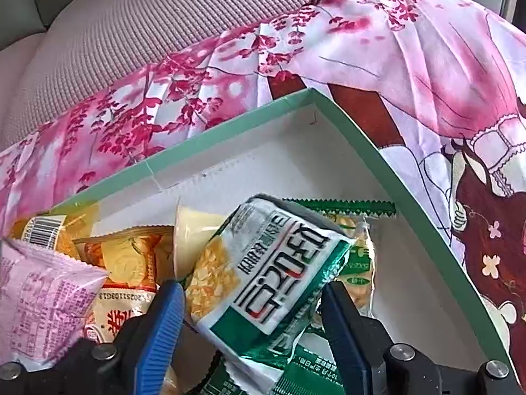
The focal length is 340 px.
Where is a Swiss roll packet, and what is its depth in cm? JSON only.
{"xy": [253, 291], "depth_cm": 11.8}
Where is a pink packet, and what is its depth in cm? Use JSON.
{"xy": [44, 291], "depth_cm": 11.9}
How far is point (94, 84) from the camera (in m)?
0.35
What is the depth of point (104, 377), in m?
0.07
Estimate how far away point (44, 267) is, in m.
0.13
